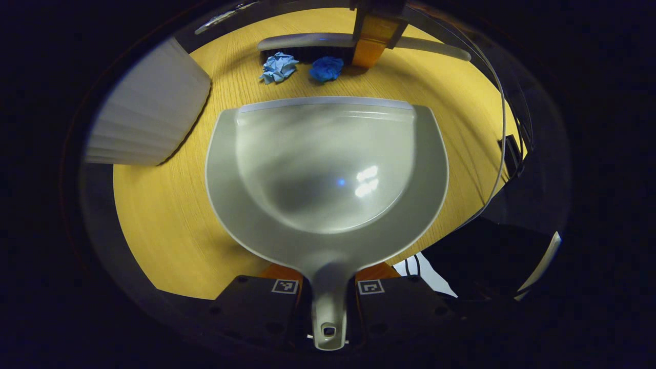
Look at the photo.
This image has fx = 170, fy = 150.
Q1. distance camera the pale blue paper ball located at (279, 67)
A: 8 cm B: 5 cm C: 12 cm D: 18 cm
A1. C

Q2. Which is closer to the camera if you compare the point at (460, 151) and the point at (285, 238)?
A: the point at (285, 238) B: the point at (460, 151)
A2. A

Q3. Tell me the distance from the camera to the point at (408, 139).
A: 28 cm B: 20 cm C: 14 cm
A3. C

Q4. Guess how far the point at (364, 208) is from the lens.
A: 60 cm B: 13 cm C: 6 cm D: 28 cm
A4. B

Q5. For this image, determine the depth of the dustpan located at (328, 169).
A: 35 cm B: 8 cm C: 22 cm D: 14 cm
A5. D

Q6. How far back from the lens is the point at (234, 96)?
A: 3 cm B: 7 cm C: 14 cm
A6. C

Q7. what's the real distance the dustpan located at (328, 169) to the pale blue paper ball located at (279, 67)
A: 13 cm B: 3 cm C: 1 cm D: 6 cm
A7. A

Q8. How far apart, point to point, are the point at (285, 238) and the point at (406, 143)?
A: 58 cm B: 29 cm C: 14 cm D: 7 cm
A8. C

